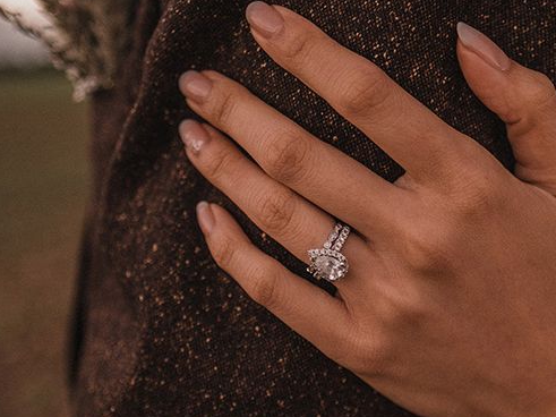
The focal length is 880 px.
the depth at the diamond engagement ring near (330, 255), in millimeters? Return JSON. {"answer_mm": 284}
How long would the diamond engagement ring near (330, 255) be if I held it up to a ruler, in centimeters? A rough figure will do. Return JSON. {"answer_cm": 2}
